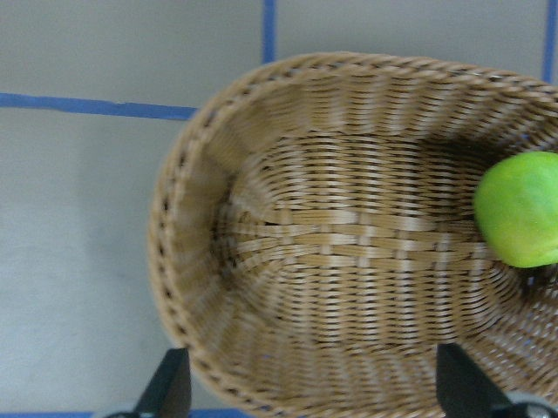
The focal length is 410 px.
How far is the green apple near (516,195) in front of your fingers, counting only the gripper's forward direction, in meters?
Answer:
0.125 meters
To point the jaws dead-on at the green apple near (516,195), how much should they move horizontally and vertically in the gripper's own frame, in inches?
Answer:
Right 5.9 inches, up 2.1 inches
